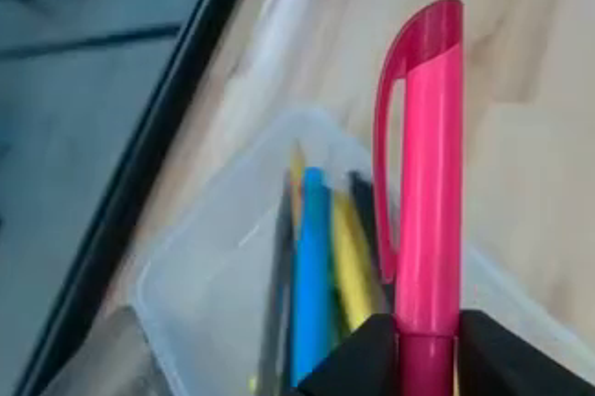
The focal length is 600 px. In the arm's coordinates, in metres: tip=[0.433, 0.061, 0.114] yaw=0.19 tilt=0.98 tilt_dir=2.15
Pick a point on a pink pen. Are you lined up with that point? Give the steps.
Pink pen: pixel (419, 195)
Going straight down, the gripper lands at: (430, 343)
Error right in the picture ≈ 0.009 m
Error up in the picture ≈ 0.018 m
Picture right, in the arm's axes = (cos(yaw), sin(yaw)) = (cos(0.19), sin(0.19)) = (0.982, 0.189)
Picture up, in the arm's axes = (-sin(yaw), cos(yaw)) = (-0.189, 0.982)
Move = error right * picture right + error up * picture up = 0.009 * (0.982, 0.189) + 0.018 * (-0.189, 0.982) = (0.005, 0.019) m
Target = tip + move = (0.433, 0.061) + (0.005, 0.019) = (0.438, 0.080) m
Distance to move = sqrt(0.005^2 + 0.019^2) = 0.01965 m
Lined up (within 0.02 m)? 0.01965 < 0.02, so yes
